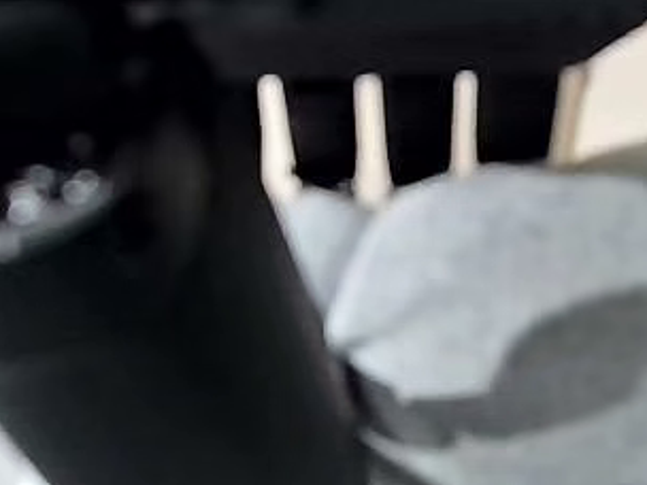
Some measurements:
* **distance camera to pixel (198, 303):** 6.6 centimeters
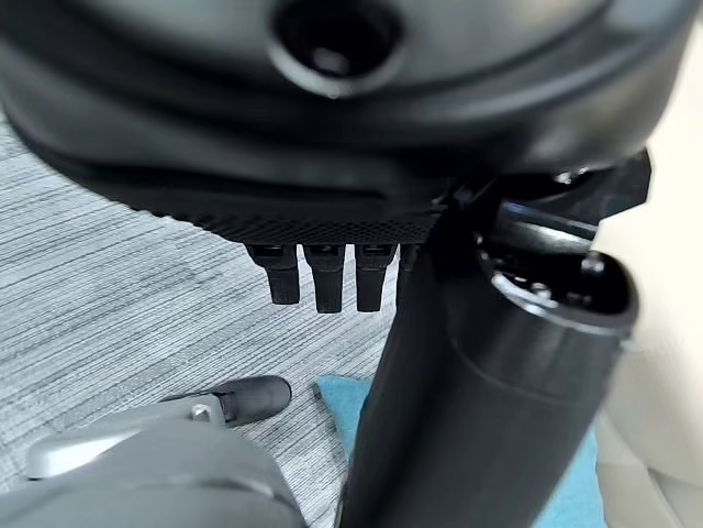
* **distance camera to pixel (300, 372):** 59.2 centimeters
